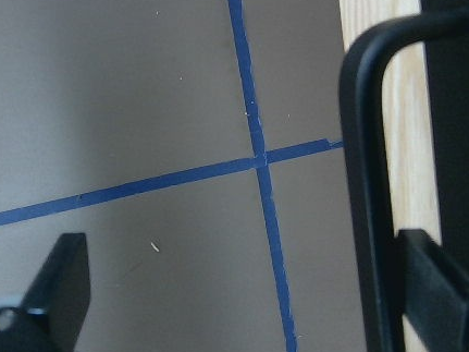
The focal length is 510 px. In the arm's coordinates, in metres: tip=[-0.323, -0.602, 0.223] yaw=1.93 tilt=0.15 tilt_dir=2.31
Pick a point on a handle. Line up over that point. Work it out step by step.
Handle: pixel (359, 190)
Where the gripper would land: (184, 131)
Offset right in the image ≈ 0.028 m
Offset up in the image ≈ 0.024 m (as if seen from straight overhead; perspective puts the point's pixel below the landing spot)
Image right, in the arm's axes = (cos(yaw), sin(yaw)) = (cos(1.93), sin(1.93)) = (-0.352, 0.936)
Image up, in the arm's axes = (-sin(yaw), cos(yaw)) = (-0.936, -0.352)
Move = offset right × image right + offset up × image up = 0.028 × (-0.352, 0.936) + 0.024 × (-0.936, -0.352) = (-0.032, 0.018) m
New position = tip + move = (-0.323, -0.602) + (-0.032, 0.018) = (-0.355, -0.584) m
Length of the move = √((-0.032)² + 0.018²) = 0.037 m
Lined up before moving (within 0.02 m)? 0.037 ≥ 0.02, so no
